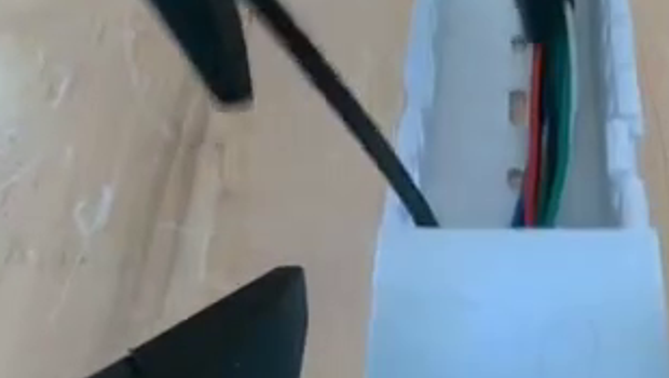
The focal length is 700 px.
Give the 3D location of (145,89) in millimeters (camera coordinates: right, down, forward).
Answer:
(-57, -31, 232)

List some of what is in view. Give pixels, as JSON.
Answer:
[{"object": "cables", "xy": [538, 126]}]

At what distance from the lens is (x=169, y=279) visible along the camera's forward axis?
19.1 cm

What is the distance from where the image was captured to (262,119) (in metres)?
0.22

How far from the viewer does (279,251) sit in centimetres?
19.0

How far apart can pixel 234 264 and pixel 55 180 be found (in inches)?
2.51

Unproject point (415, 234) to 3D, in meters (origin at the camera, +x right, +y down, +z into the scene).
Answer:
(0.013, 0.007, 0.113)

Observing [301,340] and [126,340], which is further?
[126,340]

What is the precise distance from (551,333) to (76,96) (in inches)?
7.15

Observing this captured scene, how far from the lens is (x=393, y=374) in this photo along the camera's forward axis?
0.335 ft

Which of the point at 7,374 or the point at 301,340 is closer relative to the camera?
the point at 301,340

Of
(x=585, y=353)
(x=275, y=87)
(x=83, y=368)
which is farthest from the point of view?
(x=275, y=87)

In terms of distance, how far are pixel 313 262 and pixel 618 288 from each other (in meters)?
0.10

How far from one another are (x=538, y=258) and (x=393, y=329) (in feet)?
0.08

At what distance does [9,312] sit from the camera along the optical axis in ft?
0.64

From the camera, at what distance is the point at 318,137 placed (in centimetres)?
20.8

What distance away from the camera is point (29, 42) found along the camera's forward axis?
25.3cm

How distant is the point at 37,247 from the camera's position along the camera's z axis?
20.5 centimetres
